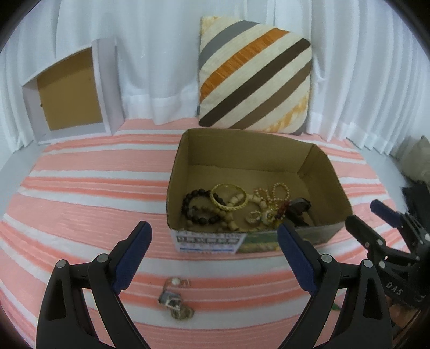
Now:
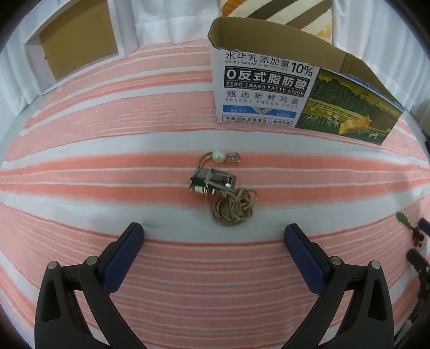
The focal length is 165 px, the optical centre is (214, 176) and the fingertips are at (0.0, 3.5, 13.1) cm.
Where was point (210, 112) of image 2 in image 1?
[172, 245]
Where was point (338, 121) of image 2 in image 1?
[272, 247]
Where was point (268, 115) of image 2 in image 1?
[212, 251]
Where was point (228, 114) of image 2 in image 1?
[183, 250]
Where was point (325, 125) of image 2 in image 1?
[261, 250]
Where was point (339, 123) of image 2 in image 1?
[273, 247]
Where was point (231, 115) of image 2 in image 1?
[185, 250]
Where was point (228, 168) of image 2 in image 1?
[182, 288]
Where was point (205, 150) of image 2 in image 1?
[168, 275]
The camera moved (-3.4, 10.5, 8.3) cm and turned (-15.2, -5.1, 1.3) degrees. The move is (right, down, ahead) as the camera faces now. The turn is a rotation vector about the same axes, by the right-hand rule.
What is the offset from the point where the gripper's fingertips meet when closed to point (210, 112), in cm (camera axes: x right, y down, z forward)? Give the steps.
Match in image 1: (172, 245)
Lens distortion: too large to triangulate
Depth ≈ 17.2 cm
Right of the camera ≈ -0.4 cm
Down from the camera ≈ -7.1 cm
Offset = (right, down, depth) − fingertips = (-0.4, -7.1, 17.2) − (0.0, 3.5, 13.1) = (-0.4, -10.6, 4.1) cm
Would closing now pinch that exact spot? no
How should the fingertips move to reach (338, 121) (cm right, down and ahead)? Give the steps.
Match in image 1: (272, 247)
Lens distortion: too large to triangulate
Depth ≈ 14.2 cm
Right of the camera ≈ 14.3 cm
Down from the camera ≈ -6.3 cm
Offset = (right, down, depth) − fingertips = (14.3, -6.3, 14.2) − (0.0, 3.5, 13.1) = (14.3, -9.8, 1.1) cm
Would closing now pinch that exact spot? no
